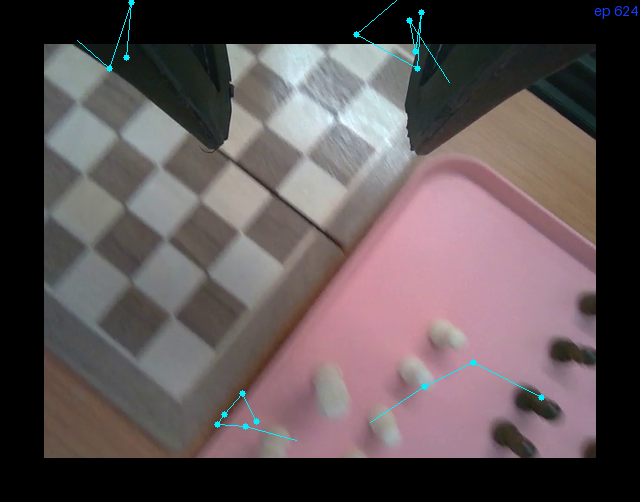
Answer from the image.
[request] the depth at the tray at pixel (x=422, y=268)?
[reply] 21.7 cm
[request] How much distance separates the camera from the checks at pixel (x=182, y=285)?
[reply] 18.9 cm
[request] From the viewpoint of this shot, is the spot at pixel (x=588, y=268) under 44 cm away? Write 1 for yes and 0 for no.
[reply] 1
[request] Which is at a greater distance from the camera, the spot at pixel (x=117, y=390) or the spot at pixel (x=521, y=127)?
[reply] The spot at pixel (x=521, y=127)
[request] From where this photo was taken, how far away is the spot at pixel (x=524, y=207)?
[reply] 21.7 cm
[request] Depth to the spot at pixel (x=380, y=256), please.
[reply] 21.6 cm
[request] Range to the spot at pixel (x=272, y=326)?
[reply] 18.9 cm
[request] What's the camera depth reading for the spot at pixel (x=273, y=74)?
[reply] 20.2 cm
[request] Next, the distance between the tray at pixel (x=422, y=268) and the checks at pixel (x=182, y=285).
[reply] 14.6 cm
